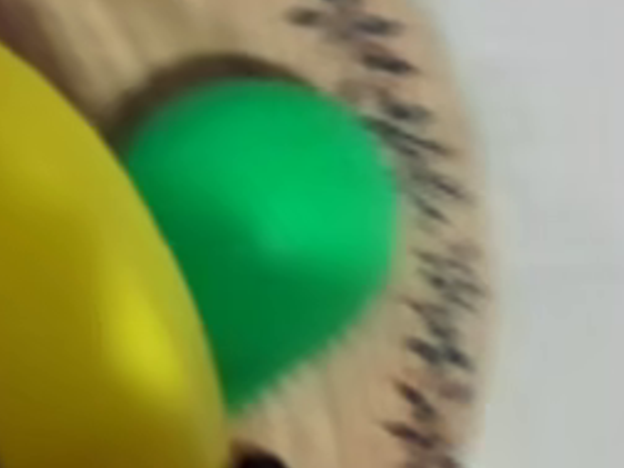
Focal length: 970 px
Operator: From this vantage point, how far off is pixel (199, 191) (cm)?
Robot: about 18.0 cm
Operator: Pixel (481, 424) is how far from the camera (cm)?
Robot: about 28.5 cm
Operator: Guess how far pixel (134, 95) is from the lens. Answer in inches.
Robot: about 8.7 in
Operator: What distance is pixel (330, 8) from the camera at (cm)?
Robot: about 23.3 cm
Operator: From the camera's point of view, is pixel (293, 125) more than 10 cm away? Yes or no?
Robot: yes
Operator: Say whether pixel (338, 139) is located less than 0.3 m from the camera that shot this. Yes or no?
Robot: yes
